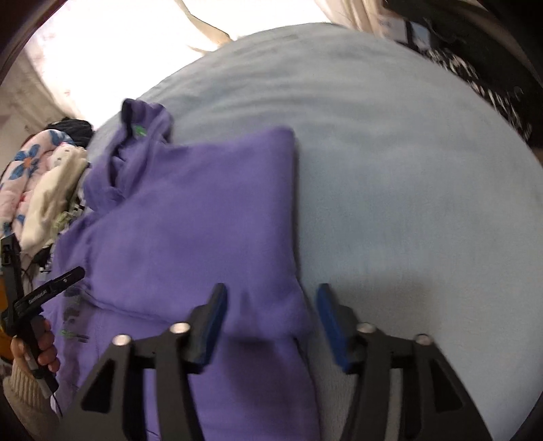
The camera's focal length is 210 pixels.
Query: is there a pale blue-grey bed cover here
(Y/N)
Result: Y
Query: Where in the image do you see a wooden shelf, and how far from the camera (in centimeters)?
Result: I'd need a view that shows the wooden shelf, and this one doesn't.
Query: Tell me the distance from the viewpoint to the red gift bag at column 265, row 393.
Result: I can't answer that: there isn't a red gift bag in the photo.
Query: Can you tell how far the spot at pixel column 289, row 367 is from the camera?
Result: ~11.4 centimeters
